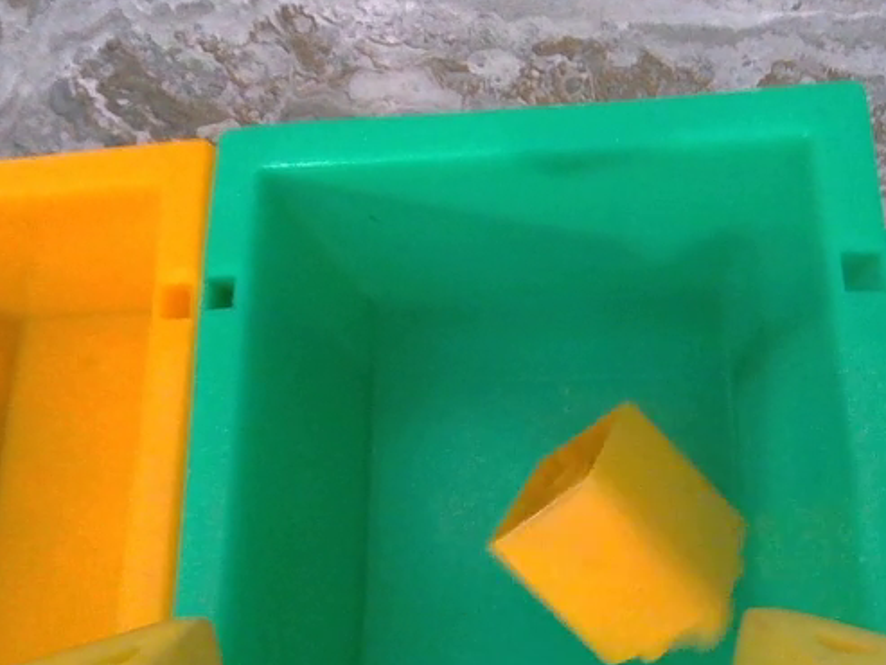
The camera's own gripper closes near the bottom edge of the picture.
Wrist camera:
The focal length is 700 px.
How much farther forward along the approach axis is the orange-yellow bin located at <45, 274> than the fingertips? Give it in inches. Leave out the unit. 4.3
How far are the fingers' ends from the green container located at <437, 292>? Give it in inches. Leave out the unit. 4.6
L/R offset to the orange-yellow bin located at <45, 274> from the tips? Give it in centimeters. left: 11.2
